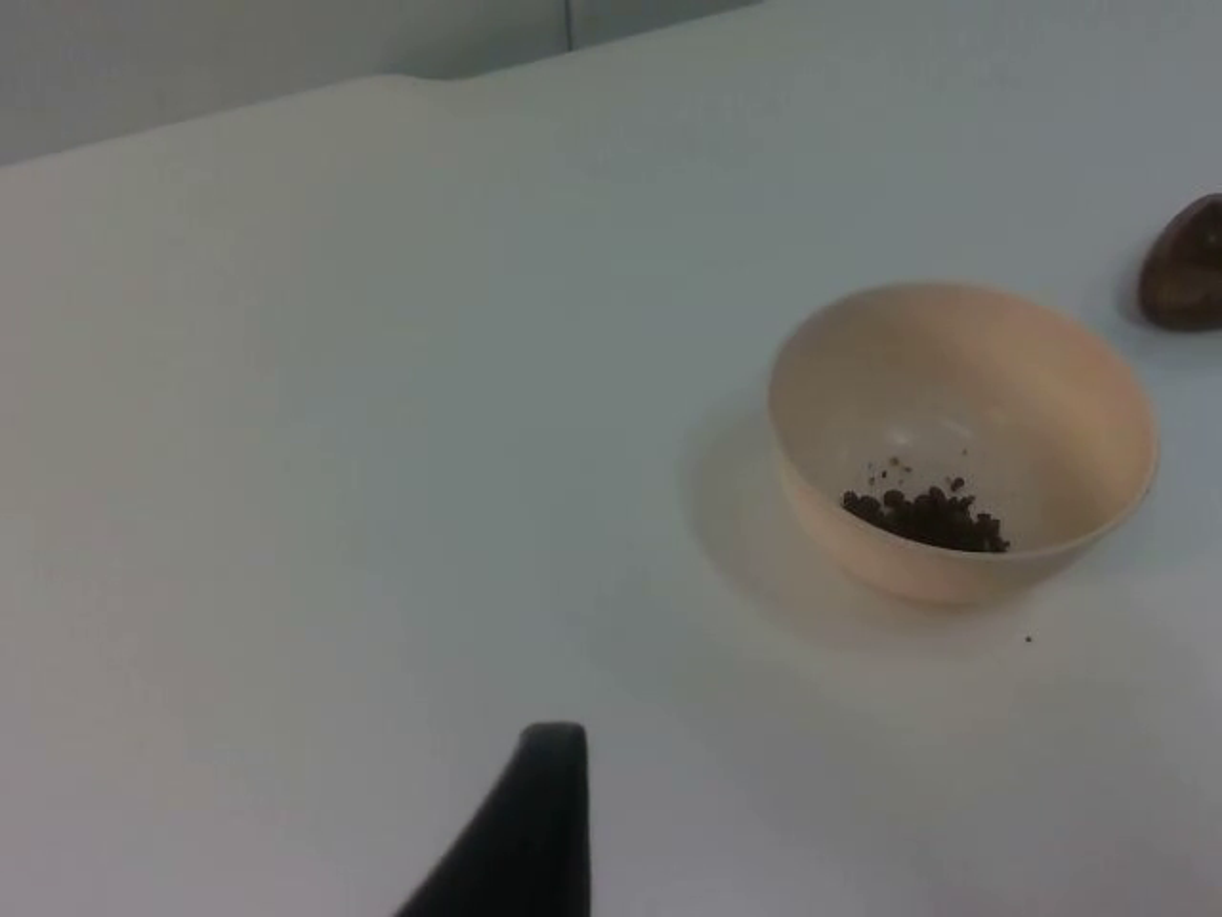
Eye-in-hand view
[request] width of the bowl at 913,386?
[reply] 14.6 cm
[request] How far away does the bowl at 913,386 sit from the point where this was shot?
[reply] 51.8 cm
